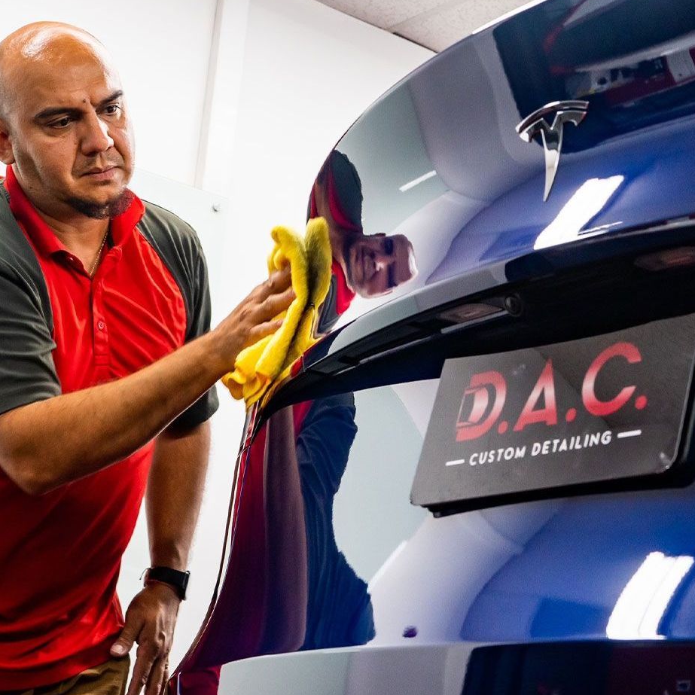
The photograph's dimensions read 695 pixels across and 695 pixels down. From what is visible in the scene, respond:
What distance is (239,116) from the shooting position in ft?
10.2

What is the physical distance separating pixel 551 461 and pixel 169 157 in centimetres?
243

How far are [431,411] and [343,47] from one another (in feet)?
9.07

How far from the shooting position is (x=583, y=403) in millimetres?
675

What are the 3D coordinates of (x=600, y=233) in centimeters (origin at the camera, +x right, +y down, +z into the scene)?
(16, -7, 66)

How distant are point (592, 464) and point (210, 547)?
7.55ft

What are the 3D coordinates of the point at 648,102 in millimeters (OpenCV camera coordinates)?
(196, -159, 681)

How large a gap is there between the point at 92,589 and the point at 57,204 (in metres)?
0.57

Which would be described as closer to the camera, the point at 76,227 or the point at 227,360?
the point at 227,360

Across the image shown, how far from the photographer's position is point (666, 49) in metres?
0.67

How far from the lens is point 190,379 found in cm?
117

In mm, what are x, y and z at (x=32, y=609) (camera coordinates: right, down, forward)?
(-436, 362, 1445)

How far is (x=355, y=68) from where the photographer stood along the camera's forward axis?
11.1 feet

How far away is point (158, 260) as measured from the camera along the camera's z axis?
1.62 meters

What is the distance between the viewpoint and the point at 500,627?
630 mm

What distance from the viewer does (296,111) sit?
10.6 feet

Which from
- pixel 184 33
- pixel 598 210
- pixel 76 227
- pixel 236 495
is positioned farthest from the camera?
pixel 184 33

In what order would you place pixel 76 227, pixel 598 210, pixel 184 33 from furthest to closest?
pixel 184 33 → pixel 76 227 → pixel 598 210

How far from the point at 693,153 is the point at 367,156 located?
0.33 metres

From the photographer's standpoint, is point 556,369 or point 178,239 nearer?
point 556,369

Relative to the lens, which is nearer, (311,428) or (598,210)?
(598,210)

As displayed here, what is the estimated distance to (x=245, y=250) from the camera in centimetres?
306

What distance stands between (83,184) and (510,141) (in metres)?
0.92
